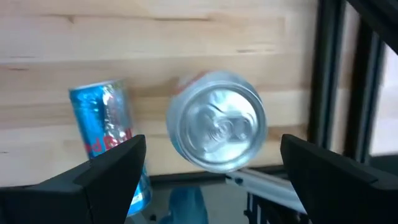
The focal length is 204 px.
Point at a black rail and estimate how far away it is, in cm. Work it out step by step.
Location: (329, 75)
Opposite edges: (313, 72), (338, 74)
Span in the image = √((338 − 313)² + (74 − 72)²) = 25 px
Real span ≈ 3.1 cm
Depth = focal length × real span / span in the image = 204 × 3.1 / 25 = 25.3 cm
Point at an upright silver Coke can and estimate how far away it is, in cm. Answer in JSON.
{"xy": [217, 127], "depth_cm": 14.6}
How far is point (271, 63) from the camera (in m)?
0.242
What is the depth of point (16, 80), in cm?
21.3
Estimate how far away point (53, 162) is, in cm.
23.7
